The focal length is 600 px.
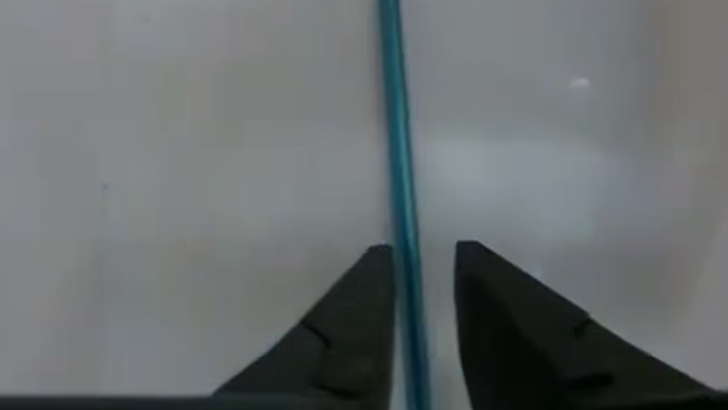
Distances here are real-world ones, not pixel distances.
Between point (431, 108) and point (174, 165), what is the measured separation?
5.9 centimetres

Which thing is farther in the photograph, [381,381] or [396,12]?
[396,12]

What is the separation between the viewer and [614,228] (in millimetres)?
131

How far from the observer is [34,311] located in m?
0.139

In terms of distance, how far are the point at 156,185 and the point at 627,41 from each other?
0.363 feet

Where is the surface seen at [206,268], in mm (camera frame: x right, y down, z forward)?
(-35, 14, 136)

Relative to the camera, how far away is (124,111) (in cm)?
13.6

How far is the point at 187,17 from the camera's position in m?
0.135

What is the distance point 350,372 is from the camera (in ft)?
0.207

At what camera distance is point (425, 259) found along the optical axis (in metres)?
0.133

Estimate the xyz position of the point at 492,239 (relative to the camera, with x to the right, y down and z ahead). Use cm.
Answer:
(2.8, 0.7, 13.2)

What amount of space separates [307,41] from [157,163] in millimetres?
44

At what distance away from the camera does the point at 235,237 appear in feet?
0.444

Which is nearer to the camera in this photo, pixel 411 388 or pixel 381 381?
pixel 381 381

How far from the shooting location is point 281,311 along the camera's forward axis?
0.135m

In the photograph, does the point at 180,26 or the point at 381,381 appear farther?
the point at 180,26

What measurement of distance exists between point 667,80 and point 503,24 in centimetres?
3.9
